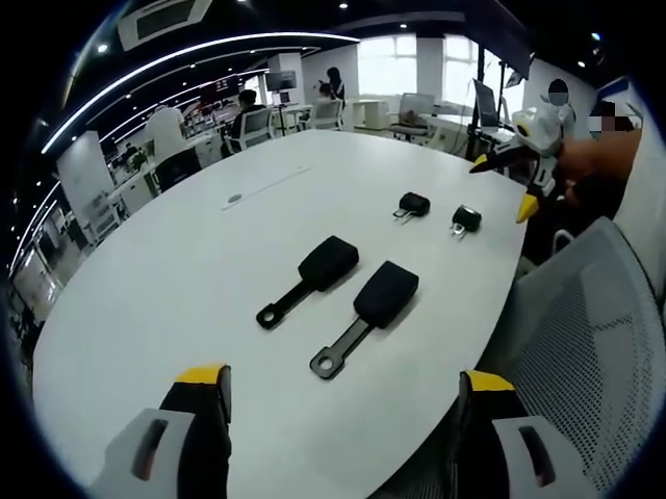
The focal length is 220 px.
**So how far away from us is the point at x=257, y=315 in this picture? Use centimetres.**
Roughly 24.9 centimeters

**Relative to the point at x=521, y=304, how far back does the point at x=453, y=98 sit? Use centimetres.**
Roughly 240.0 centimeters

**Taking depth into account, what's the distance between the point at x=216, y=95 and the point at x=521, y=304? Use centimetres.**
Roughly 487.5 centimeters

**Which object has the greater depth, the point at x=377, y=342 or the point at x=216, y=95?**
The point at x=216, y=95

